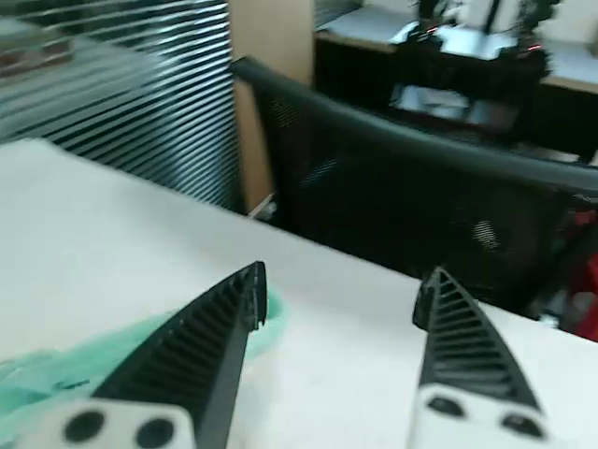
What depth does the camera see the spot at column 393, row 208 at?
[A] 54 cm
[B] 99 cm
A
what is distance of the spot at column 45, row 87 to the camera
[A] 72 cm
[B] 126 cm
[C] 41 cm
A
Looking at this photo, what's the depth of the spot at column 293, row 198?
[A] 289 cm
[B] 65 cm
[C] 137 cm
B
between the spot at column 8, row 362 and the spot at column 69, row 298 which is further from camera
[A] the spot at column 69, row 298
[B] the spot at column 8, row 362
A
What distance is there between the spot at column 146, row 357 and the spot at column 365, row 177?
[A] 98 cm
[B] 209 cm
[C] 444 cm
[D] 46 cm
D
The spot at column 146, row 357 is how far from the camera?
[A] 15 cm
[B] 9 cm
B
